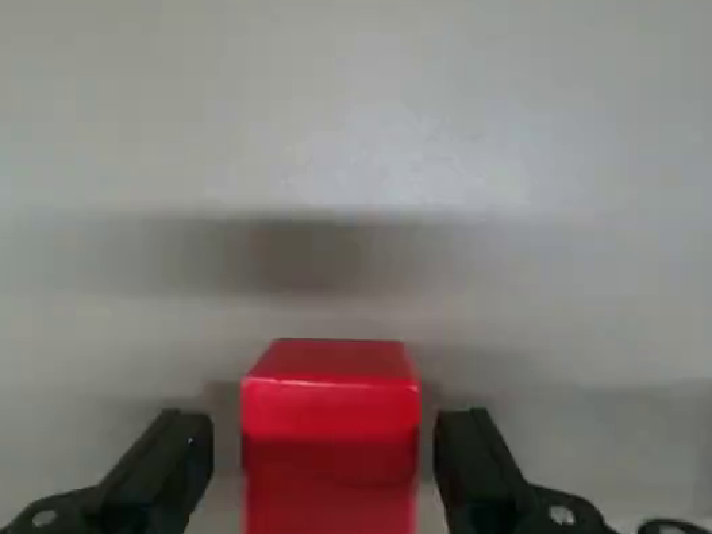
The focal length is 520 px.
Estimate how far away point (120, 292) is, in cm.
18.5
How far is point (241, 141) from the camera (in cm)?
18.2
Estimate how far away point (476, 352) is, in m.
0.188
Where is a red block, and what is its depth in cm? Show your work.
Position in the image: (331, 406)
Endpoints: (244, 439), (418, 442)
Span in the image = sqrt((418 - 244)^2 + (442 - 439)^2) = 174 px
Actual span: about 4.3 cm
Distance = focal length * actual span / span in the image = 520 * 4.3 / 174 = 12.9 cm
